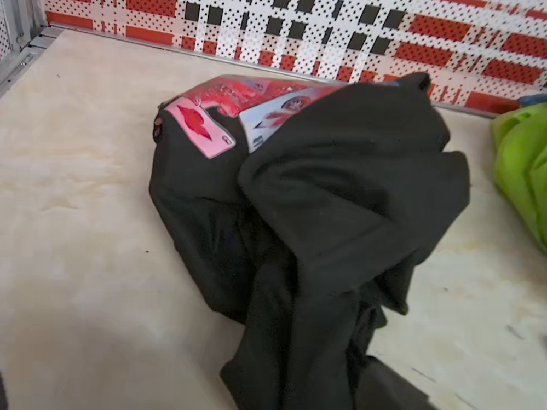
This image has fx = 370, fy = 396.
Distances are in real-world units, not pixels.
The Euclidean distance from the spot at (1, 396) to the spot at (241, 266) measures 156 millimeters.
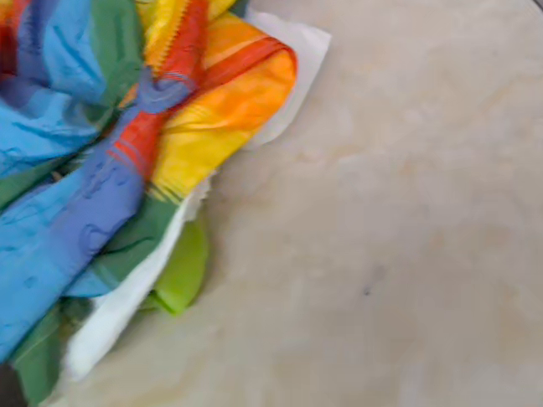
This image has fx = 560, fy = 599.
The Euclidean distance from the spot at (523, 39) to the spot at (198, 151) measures 274 millimeters.
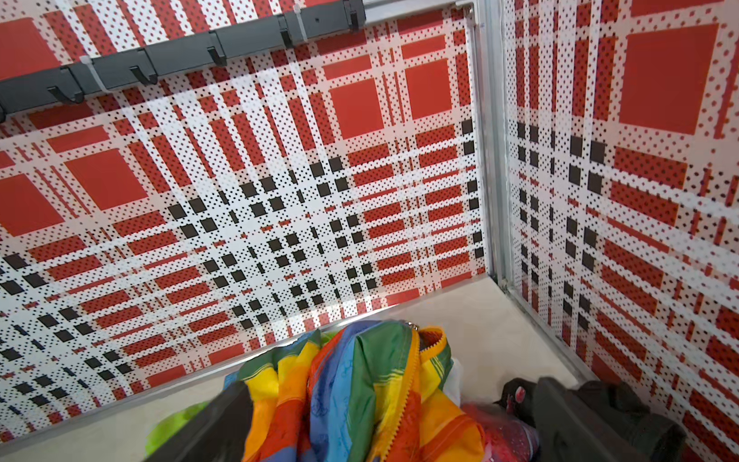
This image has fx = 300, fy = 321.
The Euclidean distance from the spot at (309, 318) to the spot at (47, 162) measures 437 millimeters.
